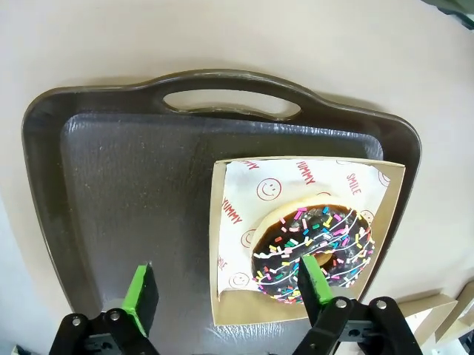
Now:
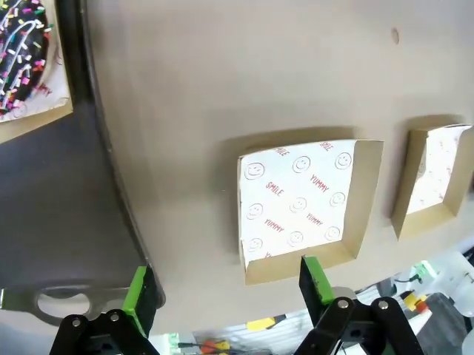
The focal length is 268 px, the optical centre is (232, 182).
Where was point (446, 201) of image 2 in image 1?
[466, 317]
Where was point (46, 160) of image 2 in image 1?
hidden
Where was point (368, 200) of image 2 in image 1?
[433, 327]
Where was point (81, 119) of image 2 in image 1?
hidden
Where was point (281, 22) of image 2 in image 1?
[444, 241]
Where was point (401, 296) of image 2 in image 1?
out of view
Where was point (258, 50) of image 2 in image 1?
[427, 257]
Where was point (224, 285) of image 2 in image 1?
out of view
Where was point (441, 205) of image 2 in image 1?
[462, 320]
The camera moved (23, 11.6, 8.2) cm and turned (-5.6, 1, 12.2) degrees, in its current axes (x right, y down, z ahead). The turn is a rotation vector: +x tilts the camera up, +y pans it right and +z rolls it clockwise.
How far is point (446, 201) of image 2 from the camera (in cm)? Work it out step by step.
Match in image 1: (466, 317)
Lens distortion: too large to triangulate
Estimated depth ~ 31.2 cm
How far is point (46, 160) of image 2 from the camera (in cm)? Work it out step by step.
Match in image 1: hidden, so can't triangulate
Estimated depth ~ 19.0 cm
